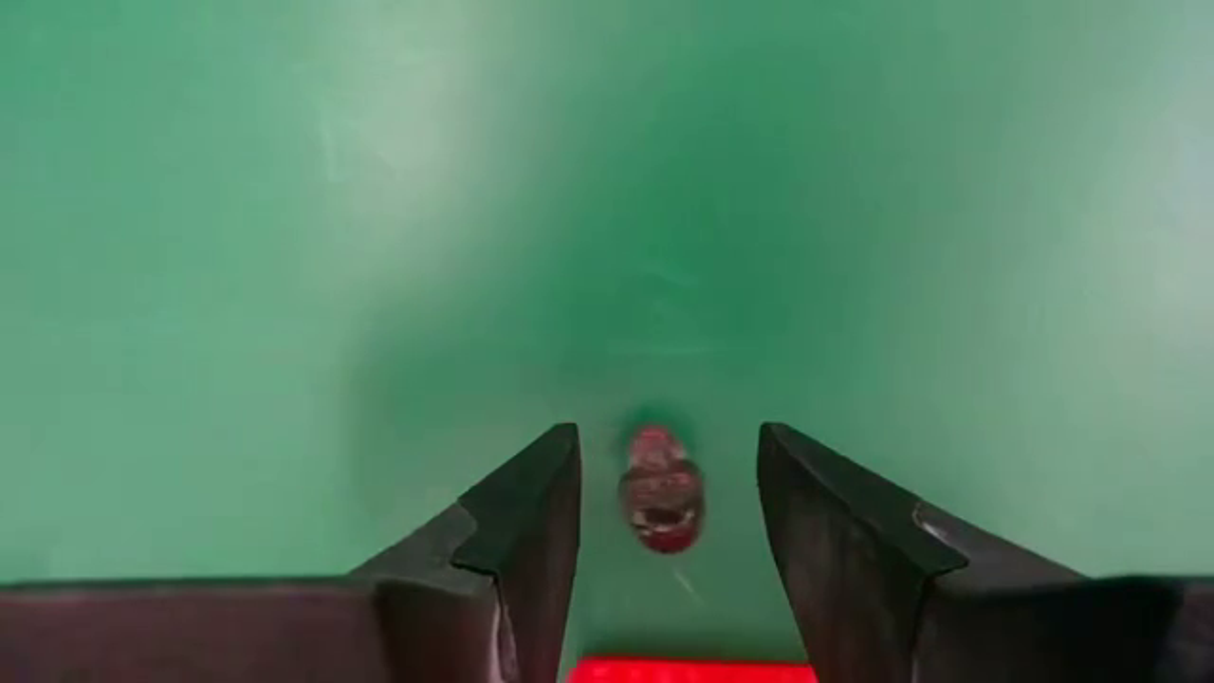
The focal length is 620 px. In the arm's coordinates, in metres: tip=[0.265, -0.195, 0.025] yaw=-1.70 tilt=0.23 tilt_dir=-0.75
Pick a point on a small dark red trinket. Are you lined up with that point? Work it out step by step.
Small dark red trinket: pixel (662, 488)
Going straight down, the gripper lands at: (662, 441)
Gap right in the image ≈ 0.000 m
Gap up in the image ≈ -0.008 m
Image right, in the arm's axes = (cos(yaw), sin(yaw)) = (cos(-1.70), sin(-1.70)) = (-0.129, -0.992)
Image up, in the arm's axes = (-sin(yaw), cos(yaw)) = (0.992, -0.129)
Move = gap right · image right + gap up · image up = 0.000 · (-0.129, -0.992) + (-0.008) · (0.992, -0.129) = (-0.008, 0.001) m
Goal = tip + move = (0.265, -0.195) + (-0.008, 0.001) = (0.257, -0.194) m
Length of the move = √((-0.008)² + 0.001²) = 0.008 m
Lined up (within 0.02 m)? 0.008 < 0.02, so yes
